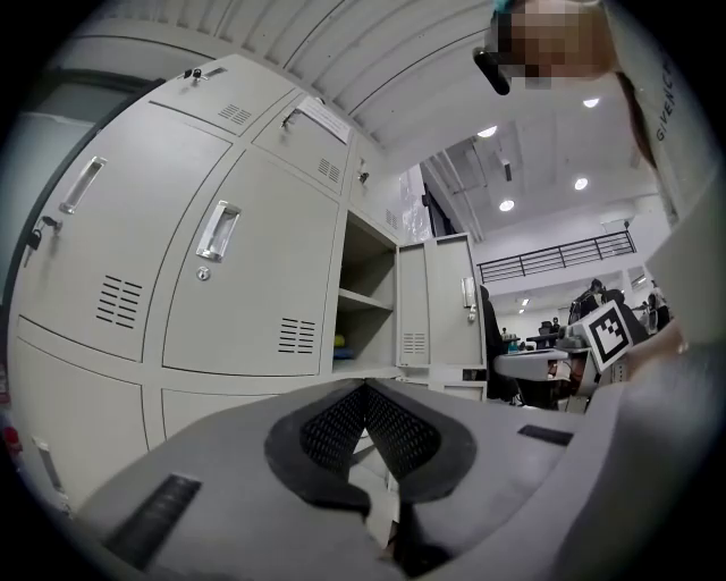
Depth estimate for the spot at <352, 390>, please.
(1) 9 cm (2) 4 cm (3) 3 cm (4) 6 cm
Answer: 1
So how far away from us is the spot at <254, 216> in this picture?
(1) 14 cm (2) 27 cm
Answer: 2
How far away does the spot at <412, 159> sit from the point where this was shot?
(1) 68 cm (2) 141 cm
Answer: 2
